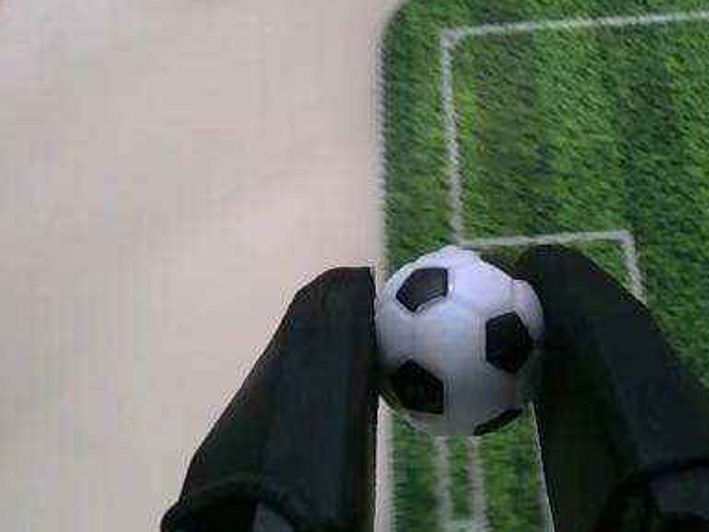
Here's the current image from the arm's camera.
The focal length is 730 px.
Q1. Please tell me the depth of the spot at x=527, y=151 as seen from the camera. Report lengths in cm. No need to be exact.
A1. Depth: 14 centimeters.

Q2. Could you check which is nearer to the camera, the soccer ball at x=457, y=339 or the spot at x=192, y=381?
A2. The soccer ball at x=457, y=339 is closer.

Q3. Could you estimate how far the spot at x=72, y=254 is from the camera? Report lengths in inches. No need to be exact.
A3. About 6 inches from the camera.

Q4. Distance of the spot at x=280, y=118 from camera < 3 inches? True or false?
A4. false

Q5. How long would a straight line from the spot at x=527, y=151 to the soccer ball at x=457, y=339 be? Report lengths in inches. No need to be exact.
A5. Roughly 3 inches.

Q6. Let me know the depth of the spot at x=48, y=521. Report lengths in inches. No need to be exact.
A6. Roughly 5 inches from the viewpoint.

